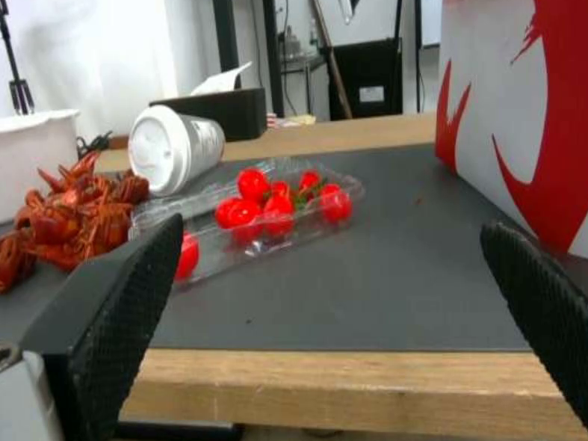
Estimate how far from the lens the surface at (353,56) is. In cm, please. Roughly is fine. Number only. 267
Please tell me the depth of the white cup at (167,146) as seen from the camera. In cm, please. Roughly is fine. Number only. 47
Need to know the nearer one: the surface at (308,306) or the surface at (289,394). surface at (289,394)
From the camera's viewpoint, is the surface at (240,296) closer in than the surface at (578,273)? no
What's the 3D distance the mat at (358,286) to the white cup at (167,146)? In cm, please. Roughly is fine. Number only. 31
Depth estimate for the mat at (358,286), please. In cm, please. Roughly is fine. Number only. 26
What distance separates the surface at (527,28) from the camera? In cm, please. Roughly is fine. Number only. 24
